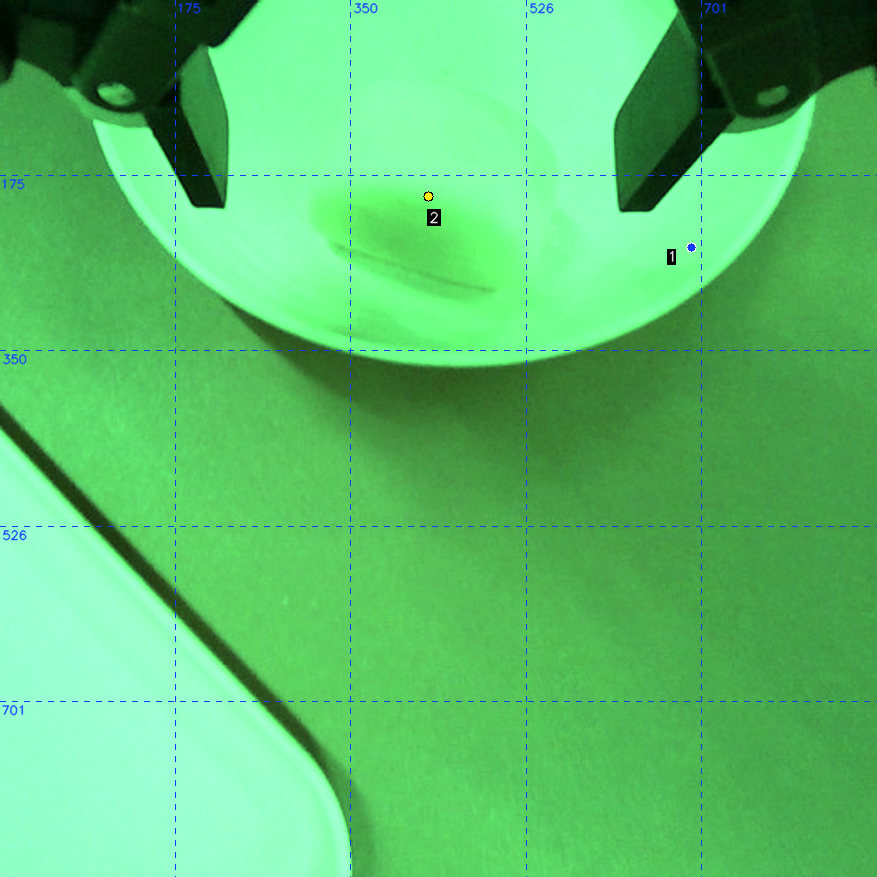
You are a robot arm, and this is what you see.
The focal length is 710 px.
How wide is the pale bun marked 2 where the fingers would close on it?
2.7 inches
